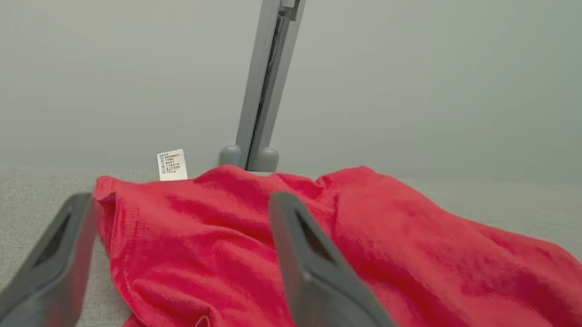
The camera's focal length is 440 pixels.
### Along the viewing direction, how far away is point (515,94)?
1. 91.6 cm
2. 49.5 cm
1

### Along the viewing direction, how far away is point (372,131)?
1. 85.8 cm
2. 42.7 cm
1

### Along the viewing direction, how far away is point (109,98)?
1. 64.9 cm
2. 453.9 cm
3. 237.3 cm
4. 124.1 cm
1

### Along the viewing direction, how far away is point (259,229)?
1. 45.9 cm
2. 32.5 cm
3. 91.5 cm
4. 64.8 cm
2

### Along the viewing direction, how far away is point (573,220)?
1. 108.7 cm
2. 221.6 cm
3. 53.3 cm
3

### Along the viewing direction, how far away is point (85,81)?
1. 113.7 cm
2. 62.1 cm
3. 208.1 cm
2

